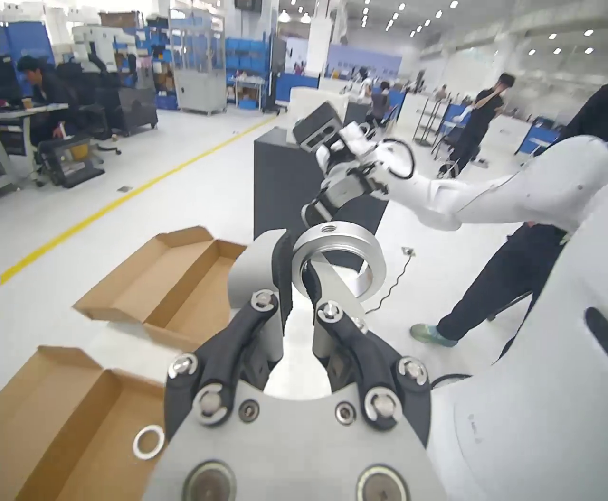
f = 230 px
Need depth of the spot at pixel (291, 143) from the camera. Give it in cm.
Close to 113 cm.
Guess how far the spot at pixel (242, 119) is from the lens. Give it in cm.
The spot at pixel (242, 119) sits about 518 cm away.
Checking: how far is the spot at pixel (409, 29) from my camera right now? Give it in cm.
Looks like 533 cm.
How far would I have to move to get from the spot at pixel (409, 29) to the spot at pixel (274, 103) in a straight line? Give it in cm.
That's roughly 392 cm.
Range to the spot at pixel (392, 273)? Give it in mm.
The spot at pixel (392, 273) sits about 1839 mm away.
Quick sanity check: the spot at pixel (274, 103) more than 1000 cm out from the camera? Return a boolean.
false
